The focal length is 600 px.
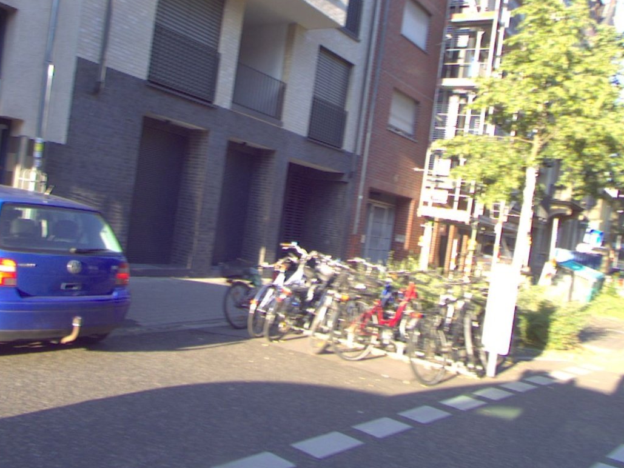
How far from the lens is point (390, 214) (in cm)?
2044

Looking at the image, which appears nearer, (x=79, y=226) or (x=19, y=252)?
(x=19, y=252)

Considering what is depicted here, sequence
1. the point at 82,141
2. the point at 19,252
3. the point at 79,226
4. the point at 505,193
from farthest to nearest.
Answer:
the point at 505,193 → the point at 82,141 → the point at 79,226 → the point at 19,252

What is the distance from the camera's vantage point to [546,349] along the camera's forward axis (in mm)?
9883

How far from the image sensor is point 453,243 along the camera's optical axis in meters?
23.6

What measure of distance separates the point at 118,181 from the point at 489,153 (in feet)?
22.3

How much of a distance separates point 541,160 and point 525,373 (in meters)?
5.66

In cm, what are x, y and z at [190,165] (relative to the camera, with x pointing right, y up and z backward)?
(-249, 136, -1211)

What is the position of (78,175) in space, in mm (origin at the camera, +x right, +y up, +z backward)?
(-3755, 909, -9385)

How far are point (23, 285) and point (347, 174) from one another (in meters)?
12.3

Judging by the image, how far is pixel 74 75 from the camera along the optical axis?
9.09 m

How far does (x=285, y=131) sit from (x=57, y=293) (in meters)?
9.47

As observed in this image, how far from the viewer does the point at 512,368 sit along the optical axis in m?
8.09

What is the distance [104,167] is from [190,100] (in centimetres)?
226

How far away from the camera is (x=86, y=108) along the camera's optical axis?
933cm

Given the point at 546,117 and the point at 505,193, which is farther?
the point at 546,117

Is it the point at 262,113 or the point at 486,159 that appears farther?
the point at 262,113

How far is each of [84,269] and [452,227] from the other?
65.1 ft

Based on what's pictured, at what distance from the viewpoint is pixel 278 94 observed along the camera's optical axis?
13.9 metres

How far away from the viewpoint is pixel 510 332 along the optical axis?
722 cm

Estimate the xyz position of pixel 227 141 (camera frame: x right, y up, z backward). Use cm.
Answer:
(-175, 183, -1218)

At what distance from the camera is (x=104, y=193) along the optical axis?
32.3ft

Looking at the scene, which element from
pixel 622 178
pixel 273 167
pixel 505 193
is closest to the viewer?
pixel 505 193
